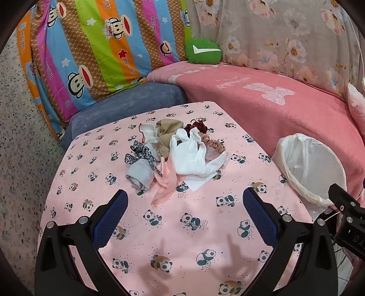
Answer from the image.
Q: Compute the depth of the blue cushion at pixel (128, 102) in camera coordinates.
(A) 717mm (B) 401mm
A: (A) 717mm
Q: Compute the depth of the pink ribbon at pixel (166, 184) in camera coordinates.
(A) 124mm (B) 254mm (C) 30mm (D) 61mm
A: (B) 254mm
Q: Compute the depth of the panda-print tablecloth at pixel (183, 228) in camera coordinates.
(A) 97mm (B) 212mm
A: (B) 212mm
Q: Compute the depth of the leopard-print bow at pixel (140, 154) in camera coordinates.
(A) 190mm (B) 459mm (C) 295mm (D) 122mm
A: (C) 295mm
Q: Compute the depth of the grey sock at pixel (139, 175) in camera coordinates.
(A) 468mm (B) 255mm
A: (B) 255mm
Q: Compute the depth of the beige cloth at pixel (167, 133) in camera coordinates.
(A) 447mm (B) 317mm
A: (B) 317mm
